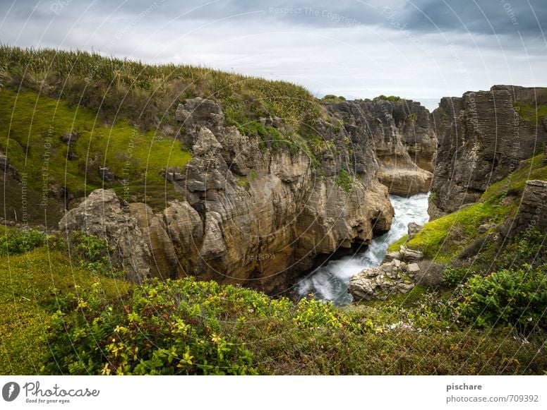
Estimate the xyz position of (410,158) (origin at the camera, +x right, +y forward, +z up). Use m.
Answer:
(20.66, 46.87, 7.03)

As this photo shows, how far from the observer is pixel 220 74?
2212 cm

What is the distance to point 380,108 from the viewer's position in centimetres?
4733

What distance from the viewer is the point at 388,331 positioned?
655 cm

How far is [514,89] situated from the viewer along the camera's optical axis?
1763cm

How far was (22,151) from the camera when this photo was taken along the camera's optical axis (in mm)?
12782

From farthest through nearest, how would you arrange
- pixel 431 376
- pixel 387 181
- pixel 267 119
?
pixel 387 181
pixel 267 119
pixel 431 376

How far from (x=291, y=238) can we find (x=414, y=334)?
1566cm

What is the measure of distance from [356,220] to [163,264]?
659 inches

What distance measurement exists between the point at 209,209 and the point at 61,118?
8358mm

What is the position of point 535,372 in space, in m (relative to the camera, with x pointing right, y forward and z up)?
(4.33, 5.15, -2.76)

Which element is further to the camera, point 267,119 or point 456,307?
point 267,119

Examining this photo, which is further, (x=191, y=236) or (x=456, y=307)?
(x=191, y=236)

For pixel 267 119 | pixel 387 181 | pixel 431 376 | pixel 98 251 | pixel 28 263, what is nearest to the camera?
pixel 431 376

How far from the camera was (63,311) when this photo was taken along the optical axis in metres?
6.09

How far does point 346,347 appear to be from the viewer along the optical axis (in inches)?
223

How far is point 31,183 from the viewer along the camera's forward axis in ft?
40.5

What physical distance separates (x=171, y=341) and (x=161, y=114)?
1436 centimetres

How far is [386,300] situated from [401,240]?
8.27m

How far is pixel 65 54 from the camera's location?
17.3m

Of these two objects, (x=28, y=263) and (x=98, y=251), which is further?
(x=98, y=251)

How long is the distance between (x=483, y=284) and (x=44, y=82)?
20069 millimetres

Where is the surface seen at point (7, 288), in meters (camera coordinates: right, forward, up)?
(-5.57, 6.42, -1.76)
